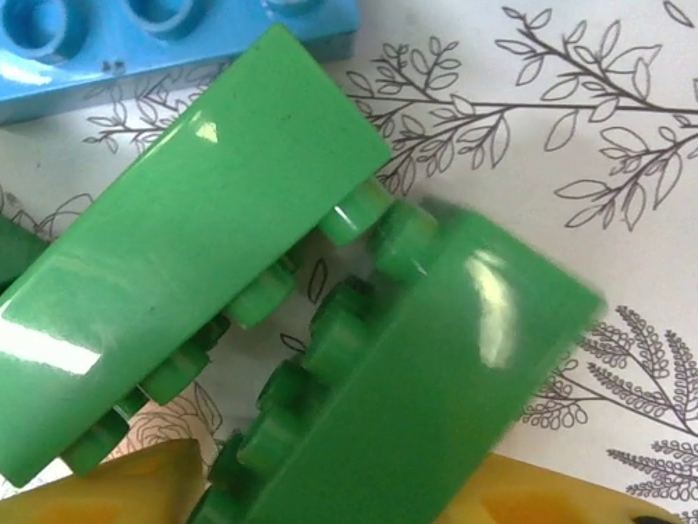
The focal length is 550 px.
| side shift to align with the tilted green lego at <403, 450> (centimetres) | right 1 |
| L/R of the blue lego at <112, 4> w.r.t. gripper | left |
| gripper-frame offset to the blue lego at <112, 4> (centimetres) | left 2, up 7, forward 1 |
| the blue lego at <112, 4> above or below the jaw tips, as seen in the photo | above |
